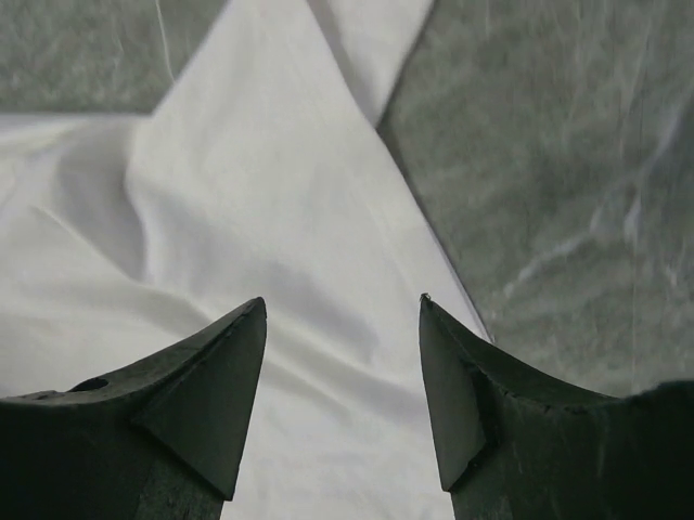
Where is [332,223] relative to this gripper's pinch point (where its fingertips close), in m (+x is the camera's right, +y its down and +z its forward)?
(-0.008, -0.038, 0.095)

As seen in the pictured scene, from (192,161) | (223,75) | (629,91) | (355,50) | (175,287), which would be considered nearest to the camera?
(629,91)

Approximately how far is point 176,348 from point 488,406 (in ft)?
0.230

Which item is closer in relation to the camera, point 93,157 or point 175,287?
point 93,157

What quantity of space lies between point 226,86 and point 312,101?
0.175ft

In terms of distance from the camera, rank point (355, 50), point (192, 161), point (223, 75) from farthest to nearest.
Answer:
point (192, 161), point (223, 75), point (355, 50)

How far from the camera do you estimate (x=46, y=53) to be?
10.60 inches

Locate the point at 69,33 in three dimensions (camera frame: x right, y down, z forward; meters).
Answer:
(-0.177, -0.140, 0.260)

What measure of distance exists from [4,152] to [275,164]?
0.638ft

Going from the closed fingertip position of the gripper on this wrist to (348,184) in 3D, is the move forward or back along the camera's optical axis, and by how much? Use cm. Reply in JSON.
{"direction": "forward", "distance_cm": 8.6}

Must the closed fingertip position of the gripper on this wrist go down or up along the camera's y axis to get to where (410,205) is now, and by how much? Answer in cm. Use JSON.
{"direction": "up", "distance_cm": 4.7}

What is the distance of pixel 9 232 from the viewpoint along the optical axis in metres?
0.269

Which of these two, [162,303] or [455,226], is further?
[162,303]

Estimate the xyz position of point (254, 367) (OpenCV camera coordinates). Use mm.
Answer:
(-32, 34, 132)

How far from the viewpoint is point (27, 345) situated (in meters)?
0.346

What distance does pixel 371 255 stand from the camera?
242 millimetres

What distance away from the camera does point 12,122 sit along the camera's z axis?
0.282m

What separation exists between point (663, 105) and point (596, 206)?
5.0cm

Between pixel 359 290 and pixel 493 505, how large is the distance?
180mm

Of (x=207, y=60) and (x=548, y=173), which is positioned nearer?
(x=548, y=173)

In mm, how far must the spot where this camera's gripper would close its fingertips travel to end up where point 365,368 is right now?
124

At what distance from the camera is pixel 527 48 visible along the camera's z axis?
196mm

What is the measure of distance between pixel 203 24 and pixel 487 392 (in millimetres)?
249

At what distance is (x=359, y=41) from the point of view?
0.706 feet

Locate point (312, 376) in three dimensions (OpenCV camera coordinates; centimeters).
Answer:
(-2.8, 7.6, 27.4)

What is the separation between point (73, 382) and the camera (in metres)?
0.340

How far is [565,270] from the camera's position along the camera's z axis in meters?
0.216
